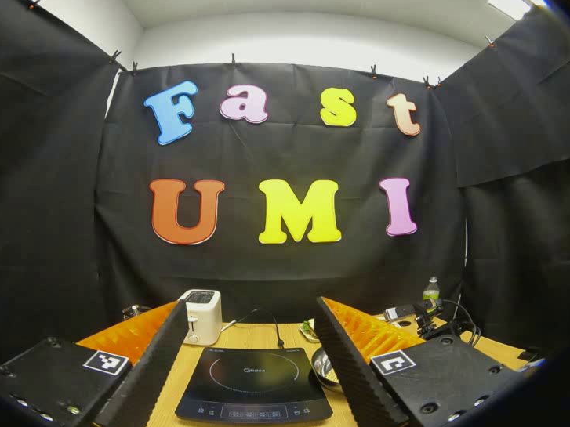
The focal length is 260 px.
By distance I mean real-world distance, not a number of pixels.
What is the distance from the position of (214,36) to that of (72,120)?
1.672 m

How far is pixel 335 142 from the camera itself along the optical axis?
1.164 metres

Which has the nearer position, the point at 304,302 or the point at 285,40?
the point at 304,302

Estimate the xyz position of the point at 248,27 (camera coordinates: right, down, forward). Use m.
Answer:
(-0.283, -1.961, 1.695)

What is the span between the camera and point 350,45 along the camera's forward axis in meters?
1.621

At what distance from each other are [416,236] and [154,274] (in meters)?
1.210

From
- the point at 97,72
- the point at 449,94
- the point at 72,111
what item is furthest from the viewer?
the point at 449,94

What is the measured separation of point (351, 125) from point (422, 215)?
0.621 meters

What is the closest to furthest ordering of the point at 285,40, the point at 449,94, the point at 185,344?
the point at 185,344 → the point at 449,94 → the point at 285,40

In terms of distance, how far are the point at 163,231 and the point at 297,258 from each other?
0.589m

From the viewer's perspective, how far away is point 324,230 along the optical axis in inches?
42.96

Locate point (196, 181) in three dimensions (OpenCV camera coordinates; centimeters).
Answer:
(-39.5, -16.1, 106.2)

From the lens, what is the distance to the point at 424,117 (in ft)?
3.657

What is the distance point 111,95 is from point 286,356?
1.624 meters

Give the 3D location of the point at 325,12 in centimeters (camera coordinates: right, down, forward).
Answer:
(53.2, -238.7, 179.9)

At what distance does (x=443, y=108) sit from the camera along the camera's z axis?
113.7cm

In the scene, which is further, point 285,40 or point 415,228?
point 285,40

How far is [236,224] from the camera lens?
1.056m

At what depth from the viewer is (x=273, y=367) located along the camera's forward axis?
20.37 inches

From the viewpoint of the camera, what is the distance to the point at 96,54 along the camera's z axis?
80.8 cm

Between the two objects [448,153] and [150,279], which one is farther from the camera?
[448,153]

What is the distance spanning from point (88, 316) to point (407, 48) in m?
3.078

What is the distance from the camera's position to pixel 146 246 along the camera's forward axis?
37.18 inches
